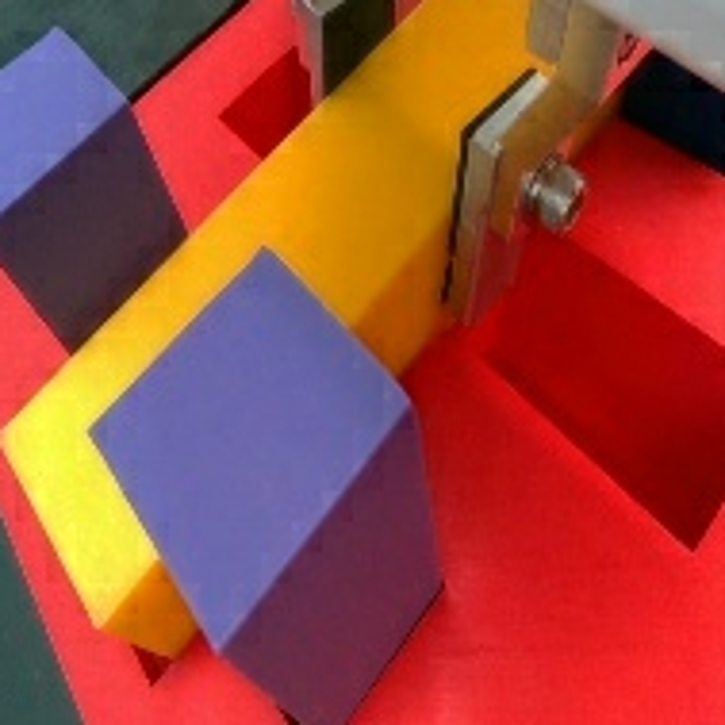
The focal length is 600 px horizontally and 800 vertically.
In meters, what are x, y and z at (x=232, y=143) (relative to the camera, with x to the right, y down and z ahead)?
(-0.041, -0.052, 0.188)

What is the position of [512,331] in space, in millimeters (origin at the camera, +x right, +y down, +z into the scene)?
(43, -7, 173)

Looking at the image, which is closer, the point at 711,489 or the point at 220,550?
the point at 220,550

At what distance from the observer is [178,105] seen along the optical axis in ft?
0.67

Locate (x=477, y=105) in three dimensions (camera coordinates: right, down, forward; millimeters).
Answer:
(25, -41, 127)

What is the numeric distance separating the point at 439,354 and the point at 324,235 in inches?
1.47

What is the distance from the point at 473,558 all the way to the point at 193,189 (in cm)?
11.9

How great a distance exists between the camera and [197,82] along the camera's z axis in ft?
0.68

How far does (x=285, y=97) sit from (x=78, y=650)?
0.484ft

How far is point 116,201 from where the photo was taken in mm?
117

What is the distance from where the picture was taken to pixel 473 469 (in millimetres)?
125

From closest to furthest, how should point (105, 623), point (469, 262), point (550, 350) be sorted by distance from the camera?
point (105, 623), point (469, 262), point (550, 350)

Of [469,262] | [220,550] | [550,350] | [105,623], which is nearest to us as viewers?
[220,550]

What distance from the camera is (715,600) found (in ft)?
0.34

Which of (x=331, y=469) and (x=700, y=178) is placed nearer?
(x=331, y=469)

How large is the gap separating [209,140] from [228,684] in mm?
127

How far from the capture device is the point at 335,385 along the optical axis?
0.249 feet

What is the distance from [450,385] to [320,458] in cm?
6.8

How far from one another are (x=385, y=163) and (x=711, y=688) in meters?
0.09

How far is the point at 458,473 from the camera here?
12.6cm

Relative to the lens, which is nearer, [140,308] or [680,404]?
[140,308]

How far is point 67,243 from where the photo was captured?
115 millimetres

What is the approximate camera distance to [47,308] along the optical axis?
0.12 meters
